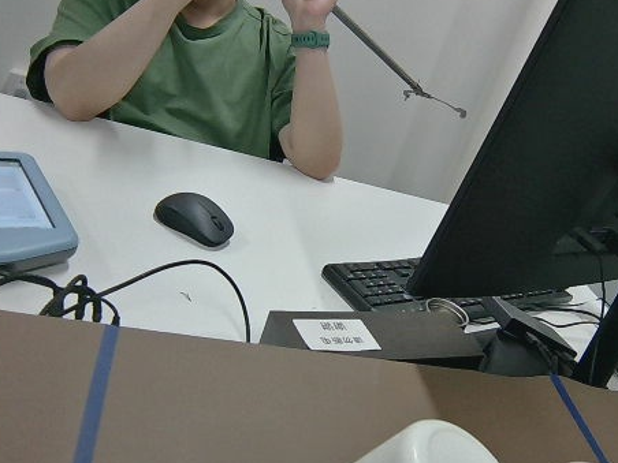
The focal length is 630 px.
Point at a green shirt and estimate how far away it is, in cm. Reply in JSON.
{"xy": [213, 88], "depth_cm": 113.9}
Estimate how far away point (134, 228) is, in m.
0.780
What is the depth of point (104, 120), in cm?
102.8
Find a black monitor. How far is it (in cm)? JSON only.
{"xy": [594, 178], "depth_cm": 64.5}
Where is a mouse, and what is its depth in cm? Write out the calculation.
Position in the image: (186, 212)
Opposite edges: (162, 199), (232, 235)
Apparent size = sqrt((232 - 162)^2 + (235 - 199)^2) = 79 px
Actual size ≈ 9.9 cm
Distance = focal length * actual size / apparent size = 630 * 9.9 / 79 = 78.9 cm
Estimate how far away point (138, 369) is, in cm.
43.3
